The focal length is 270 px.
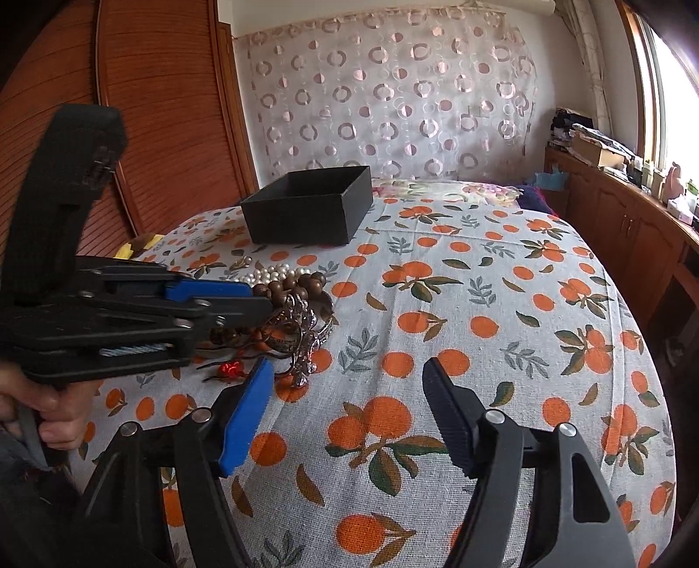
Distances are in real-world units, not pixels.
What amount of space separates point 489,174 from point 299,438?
2224mm

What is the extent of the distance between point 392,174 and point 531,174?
1167 mm

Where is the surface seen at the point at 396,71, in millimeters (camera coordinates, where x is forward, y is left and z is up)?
(1449, -352, 1636)

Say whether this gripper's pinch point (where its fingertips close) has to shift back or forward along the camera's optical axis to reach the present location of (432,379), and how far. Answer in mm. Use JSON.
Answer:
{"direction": "back", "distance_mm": 30}

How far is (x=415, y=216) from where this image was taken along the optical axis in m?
0.321

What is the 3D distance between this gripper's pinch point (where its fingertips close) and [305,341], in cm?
4.0

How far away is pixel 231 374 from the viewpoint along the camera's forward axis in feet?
0.530

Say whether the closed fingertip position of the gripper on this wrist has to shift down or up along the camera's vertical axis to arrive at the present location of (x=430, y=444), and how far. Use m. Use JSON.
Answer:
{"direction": "down", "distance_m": 0.040}

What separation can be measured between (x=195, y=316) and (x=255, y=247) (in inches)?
8.61

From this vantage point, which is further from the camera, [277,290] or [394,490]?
[277,290]

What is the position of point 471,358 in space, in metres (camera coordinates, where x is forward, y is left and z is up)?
(0.155, -0.078, -0.040)

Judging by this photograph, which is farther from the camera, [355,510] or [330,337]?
[330,337]

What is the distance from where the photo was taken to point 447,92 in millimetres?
1459

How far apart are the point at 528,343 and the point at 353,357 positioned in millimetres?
122

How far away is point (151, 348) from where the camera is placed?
0.078 m

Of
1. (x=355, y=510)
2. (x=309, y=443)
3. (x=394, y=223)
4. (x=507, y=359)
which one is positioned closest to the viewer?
(x=355, y=510)

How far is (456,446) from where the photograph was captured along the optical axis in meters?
0.069

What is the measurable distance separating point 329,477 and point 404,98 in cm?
217.6

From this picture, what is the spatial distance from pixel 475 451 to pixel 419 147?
217.1 cm

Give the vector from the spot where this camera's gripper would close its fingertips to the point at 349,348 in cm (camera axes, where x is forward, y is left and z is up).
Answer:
(4.6, 0.0, 0.1)

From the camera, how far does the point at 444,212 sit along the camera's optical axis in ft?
1.070

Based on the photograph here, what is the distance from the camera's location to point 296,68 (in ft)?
5.093

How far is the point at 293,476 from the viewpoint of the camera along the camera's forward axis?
112 mm

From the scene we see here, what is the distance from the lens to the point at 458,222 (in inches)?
11.76

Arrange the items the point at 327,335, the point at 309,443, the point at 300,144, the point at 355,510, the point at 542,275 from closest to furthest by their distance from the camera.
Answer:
the point at 355,510 → the point at 309,443 → the point at 327,335 → the point at 542,275 → the point at 300,144

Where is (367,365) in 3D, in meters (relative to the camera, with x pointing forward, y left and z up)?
(0.163, -0.012, -0.044)
